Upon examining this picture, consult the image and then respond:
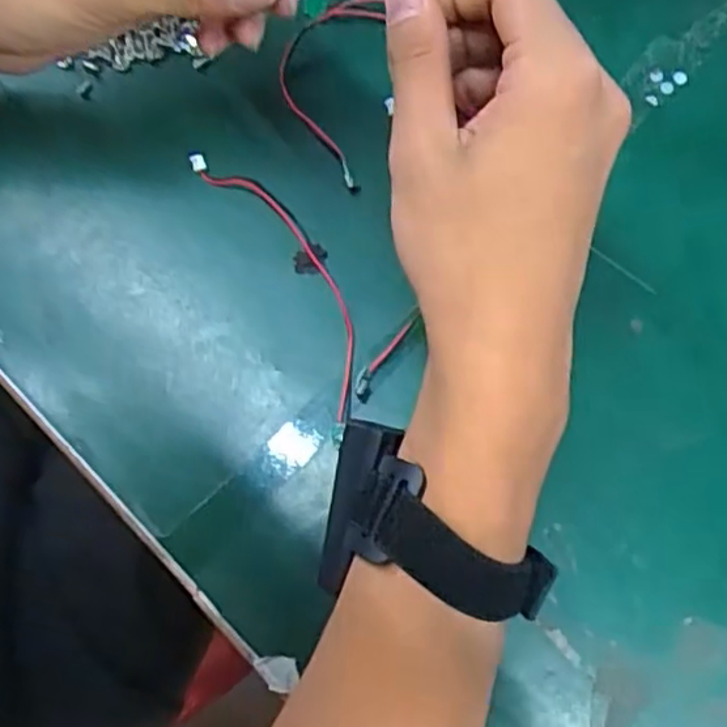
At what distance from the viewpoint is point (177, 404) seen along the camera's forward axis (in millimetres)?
370

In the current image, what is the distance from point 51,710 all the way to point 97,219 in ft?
0.90

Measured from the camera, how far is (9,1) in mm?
287

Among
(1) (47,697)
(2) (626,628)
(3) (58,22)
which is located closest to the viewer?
(3) (58,22)

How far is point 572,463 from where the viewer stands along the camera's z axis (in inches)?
14.26

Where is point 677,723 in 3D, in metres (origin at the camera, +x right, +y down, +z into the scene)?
(0.134, 0.153, 0.342)

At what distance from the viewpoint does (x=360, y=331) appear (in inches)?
14.79

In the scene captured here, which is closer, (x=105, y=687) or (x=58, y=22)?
(x=58, y=22)

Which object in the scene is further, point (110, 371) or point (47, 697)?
point (47, 697)

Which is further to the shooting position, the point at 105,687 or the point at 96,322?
the point at 105,687

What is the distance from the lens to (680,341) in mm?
377

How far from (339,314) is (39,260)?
0.469 feet

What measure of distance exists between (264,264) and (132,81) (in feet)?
0.37

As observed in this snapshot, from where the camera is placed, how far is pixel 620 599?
35.2 cm

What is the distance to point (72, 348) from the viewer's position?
37.0 centimetres

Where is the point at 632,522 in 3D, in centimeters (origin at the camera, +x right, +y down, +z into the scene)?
(12.0, 7.1, 35.9)

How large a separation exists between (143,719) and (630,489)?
298 mm

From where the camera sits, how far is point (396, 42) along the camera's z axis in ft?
0.89

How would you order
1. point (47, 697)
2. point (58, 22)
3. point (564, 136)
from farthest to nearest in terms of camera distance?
point (47, 697), point (58, 22), point (564, 136)

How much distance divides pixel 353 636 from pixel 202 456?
0.12 m

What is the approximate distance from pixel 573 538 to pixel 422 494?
0.12 m

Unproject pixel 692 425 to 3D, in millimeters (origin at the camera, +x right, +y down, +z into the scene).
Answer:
(151, 28, 368)

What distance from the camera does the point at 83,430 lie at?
361mm
